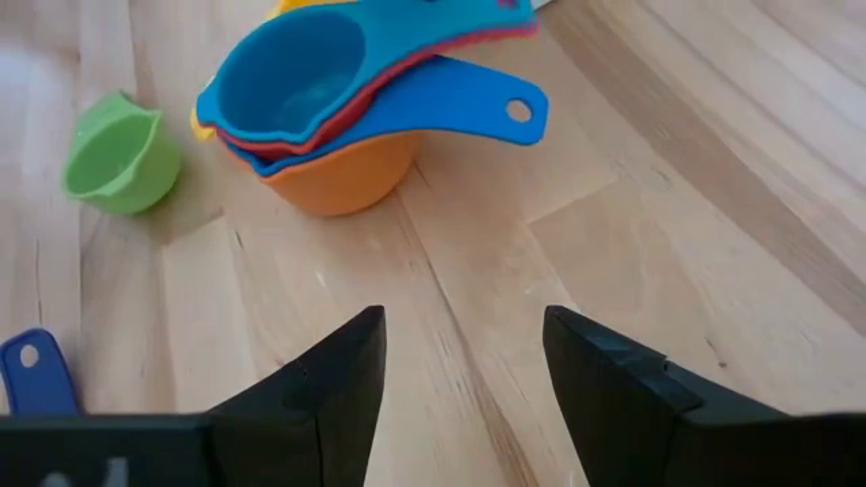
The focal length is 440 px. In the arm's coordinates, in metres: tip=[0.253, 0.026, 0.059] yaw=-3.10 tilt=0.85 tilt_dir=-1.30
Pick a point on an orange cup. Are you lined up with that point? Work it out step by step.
Orange cup: at (334, 184)
Going straight down, the gripper lands at: (503, 376)
Error right in the image ~ -0.064 m
Error up in the image ~ 0.079 m
Image right, in the arm's axes = (cos(yaw), sin(yaw)) = (cos(-3.10), sin(-3.10)) = (-0.999, -0.042)
Image up, in the arm's axes = (-sin(yaw), cos(yaw)) = (0.042, -0.999)
Move = error right * image right + error up * image up = -0.064 * (-0.999, -0.042) + 0.079 * (0.042, -0.999) = (0.067, -0.076) m
Goal = tip + move = (0.253, 0.026) + (0.067, -0.076) = (0.320, -0.050) m
Length of the move = sqrt(0.067**2 + (-0.076)**2) = 0.101 m
Lined up (within 0.02 m)? 0.101 >= 0.02, so no
